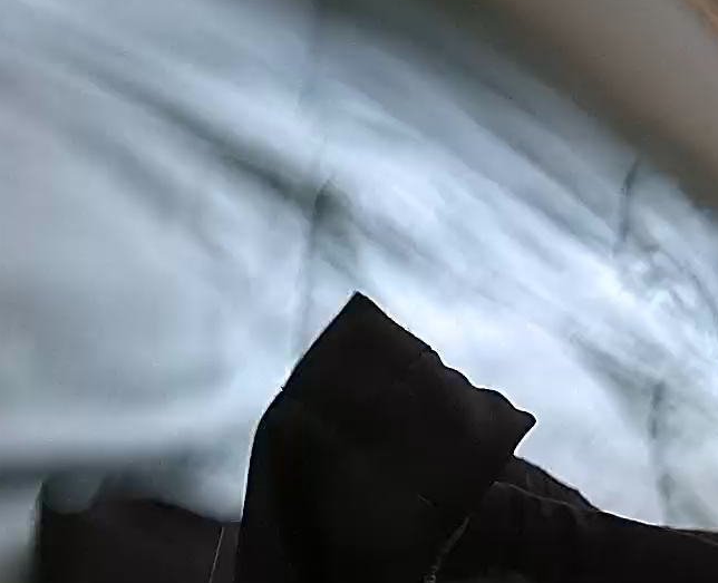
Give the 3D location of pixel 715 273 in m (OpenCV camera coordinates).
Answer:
(0.436, -0.030, 0.769)

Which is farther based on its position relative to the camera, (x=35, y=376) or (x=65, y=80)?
(x=65, y=80)

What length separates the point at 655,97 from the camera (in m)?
0.74

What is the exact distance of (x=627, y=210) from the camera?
0.69 m

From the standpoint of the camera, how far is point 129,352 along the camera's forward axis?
0.28 m

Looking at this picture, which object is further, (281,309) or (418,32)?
(418,32)

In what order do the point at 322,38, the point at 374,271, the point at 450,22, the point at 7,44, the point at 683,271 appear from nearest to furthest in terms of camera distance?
the point at 7,44, the point at 374,271, the point at 322,38, the point at 450,22, the point at 683,271

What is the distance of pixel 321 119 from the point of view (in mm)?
447

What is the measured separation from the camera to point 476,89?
1.910ft

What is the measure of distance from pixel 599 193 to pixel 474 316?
0.28 metres

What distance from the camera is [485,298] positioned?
47.3cm

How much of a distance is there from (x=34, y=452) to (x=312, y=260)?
7.58 inches

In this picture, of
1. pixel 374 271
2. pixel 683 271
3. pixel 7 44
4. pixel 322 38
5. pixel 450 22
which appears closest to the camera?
pixel 7 44

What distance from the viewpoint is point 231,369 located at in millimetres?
307

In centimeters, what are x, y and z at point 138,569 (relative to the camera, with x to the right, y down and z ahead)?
(-7.3, 9.1, 20.8)

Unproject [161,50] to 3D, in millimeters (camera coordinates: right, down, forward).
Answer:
(-113, -144, 378)

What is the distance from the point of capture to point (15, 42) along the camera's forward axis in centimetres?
31.7

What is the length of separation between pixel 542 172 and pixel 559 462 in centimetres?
28.0

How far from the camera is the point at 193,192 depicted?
0.34 metres

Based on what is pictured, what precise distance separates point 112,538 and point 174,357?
0.10 m

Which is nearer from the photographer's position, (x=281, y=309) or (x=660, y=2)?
(x=281, y=309)

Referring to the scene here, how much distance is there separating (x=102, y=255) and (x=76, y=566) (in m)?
0.14

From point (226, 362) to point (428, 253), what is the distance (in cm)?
18.9
